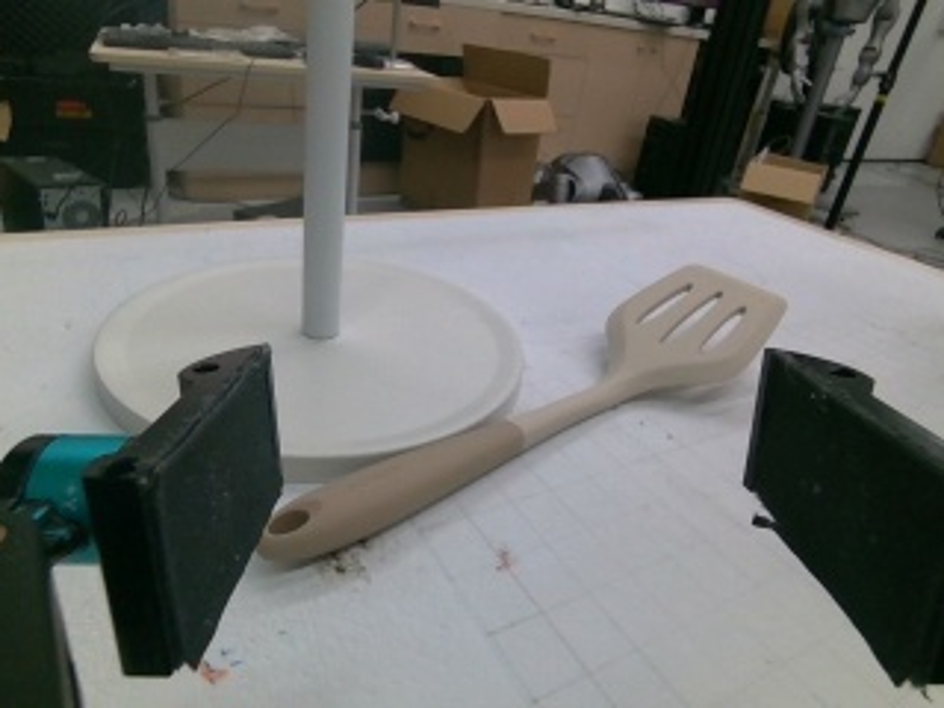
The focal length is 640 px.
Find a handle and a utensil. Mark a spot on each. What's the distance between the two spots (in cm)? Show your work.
Handle: at (384, 494), depth ≈ 22.5 cm
Utensil: at (691, 328), depth ≈ 34.7 cm
Difference in the image plane ≈ 16.7 cm
Depth difference = 34.7 − 22.5 = 12.2 cm
Total distance = √(difference in the image plane² + depth difference²) = √(16.7² + 12.2²) = 20.7 cm
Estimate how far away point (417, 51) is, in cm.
252.1
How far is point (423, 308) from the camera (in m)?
0.365
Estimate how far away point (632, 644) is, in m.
0.196
